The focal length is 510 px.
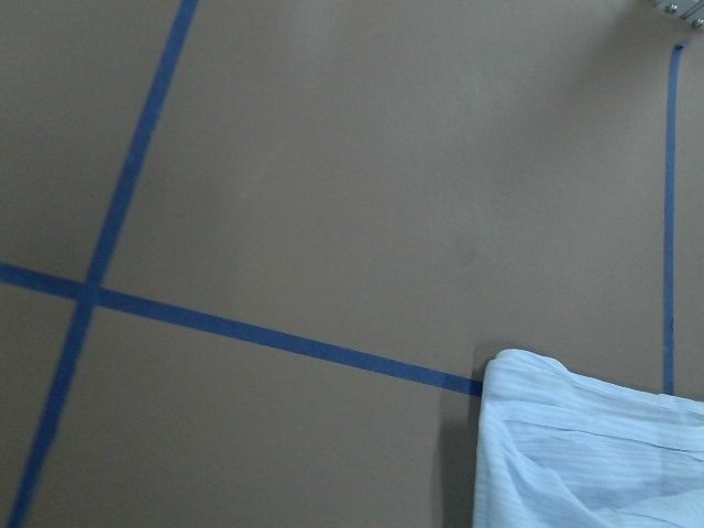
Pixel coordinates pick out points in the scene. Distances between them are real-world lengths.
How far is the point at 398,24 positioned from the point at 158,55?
7.44 inches

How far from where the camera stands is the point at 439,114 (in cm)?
39.4

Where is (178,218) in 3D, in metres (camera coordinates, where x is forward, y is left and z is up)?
(0.314, 0.107, 0.030)

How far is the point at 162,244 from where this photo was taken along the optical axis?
1.011 feet

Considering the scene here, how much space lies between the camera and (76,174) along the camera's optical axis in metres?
0.301

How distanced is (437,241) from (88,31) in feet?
0.869

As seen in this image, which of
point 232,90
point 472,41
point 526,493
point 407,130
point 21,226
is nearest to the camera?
point 21,226

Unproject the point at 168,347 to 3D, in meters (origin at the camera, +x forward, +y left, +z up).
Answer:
(0.302, 0.109, -0.047)

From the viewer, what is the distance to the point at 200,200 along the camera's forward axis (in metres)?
0.321

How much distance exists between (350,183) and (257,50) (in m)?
0.116

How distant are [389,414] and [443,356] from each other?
0.053 metres

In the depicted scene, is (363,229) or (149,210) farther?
(363,229)

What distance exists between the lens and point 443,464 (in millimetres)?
323

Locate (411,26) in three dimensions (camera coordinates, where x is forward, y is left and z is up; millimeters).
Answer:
(411, -48, 193)

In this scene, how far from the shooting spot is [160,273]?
305 mm

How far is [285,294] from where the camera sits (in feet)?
1.073

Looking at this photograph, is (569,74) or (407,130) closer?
(407,130)

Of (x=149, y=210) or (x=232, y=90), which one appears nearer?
(x=149, y=210)

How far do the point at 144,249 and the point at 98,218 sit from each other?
3.1 centimetres

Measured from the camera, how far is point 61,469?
280 millimetres

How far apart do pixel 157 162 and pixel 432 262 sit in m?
0.192

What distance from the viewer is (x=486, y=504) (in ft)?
1.047

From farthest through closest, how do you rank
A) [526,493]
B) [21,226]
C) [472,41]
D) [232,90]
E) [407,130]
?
[472,41], [407,130], [232,90], [526,493], [21,226]
